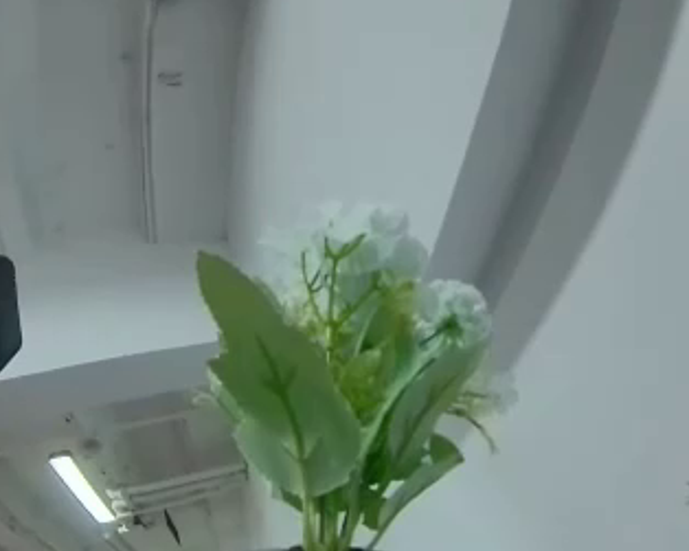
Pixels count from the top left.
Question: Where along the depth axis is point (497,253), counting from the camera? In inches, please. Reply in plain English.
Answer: Estimated at 23.9 inches.

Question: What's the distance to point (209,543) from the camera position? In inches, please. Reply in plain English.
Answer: Looks like 137.4 inches.

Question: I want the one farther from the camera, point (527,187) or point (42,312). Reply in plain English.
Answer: Point (42,312) is the farther one.

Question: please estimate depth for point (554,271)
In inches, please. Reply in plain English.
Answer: 20.0 inches, roughly.

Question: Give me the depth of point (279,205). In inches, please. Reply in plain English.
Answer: Point (279,205) sits about 46.4 inches away.

